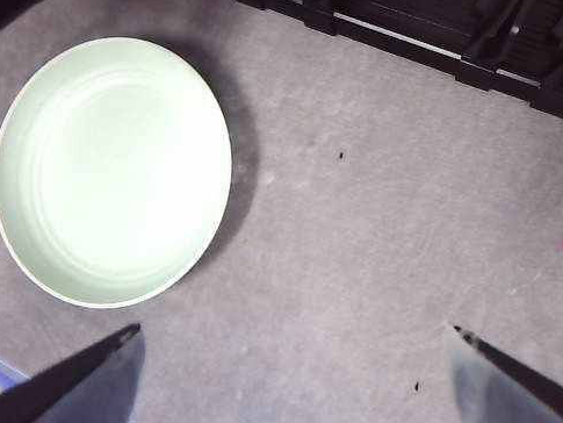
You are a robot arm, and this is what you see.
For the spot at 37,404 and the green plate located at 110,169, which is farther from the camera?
The green plate located at 110,169
